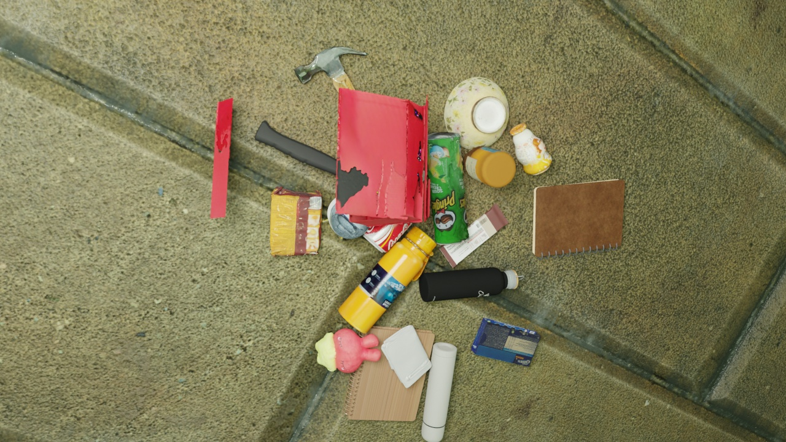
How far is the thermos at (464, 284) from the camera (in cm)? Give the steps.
Edge pixels: (419, 286), (521, 277)
Physical span across the line of sight ~ 21.9 cm
Span in pixels = sqrt((521 - 419)**2 + (286 - 277)**2) = 102 px
Focal length ~ 560 px
Distance from the camera = focal length * physical span / span in pixels = 560 * 21.9 / 102 = 120.2 cm
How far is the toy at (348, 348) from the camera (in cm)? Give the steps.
Edge pixels: (316, 350), (380, 350)
Physical span across the line of sight ~ 13.1 cm
Span in pixels = 380 - 316 = 64 px
Distance from the camera = focal length * physical span / span in pixels = 560 * 13.1 / 64 = 114.6 cm
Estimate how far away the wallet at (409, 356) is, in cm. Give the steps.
Edge pixels: (394, 332), (419, 378)
Physical span across the line of sight ~ 11.0 cm
Span in pixels = sqrt((419 - 394)**2 + (378 - 332)**2) = 52 px
Distance from the camera = focal length * physical span / span in pixels = 560 * 11.0 / 52 = 118.5 cm
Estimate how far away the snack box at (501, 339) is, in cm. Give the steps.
Edge pixels: (475, 335), (535, 351)
Physical span across the line of sight ~ 14.1 cm
Span in pixels = sqrt((535 - 475)**2 + (351 - 335)**2) = 62 px
Distance from the camera = focal length * physical span / span in pixels = 560 * 14.1 / 62 = 127.4 cm
